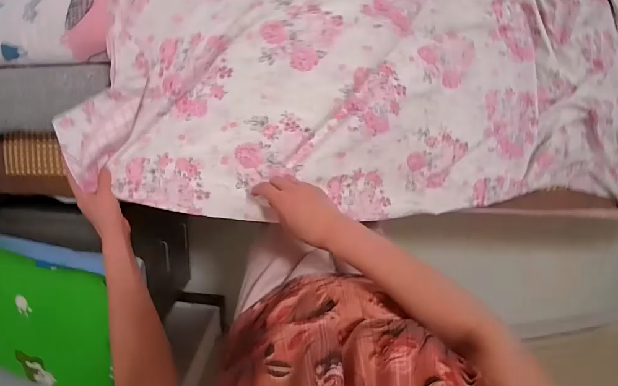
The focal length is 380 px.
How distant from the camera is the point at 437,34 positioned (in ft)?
2.110

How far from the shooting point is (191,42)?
528 mm

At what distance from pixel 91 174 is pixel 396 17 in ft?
1.774

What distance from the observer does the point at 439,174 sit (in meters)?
0.703

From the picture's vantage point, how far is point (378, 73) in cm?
62.4

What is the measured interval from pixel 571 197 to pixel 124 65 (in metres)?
0.915

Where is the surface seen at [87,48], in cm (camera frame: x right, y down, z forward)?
(-38.6, -25.5, 55.3)

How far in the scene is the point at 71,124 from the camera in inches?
18.29

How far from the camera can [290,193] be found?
48.1 cm

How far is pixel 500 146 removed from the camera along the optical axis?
2.309ft

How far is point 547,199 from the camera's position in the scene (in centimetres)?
73.7

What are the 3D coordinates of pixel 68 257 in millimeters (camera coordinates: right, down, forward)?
(-461, 128, 622)

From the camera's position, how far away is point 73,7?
51.0 centimetres

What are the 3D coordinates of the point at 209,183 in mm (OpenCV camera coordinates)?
(-144, -14, 541)
